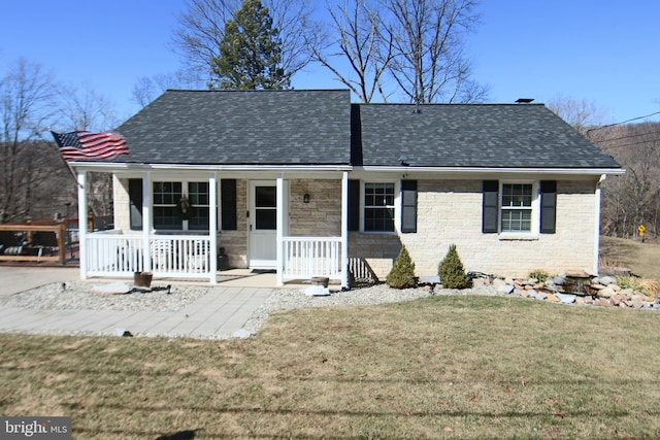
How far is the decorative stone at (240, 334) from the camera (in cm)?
649.2
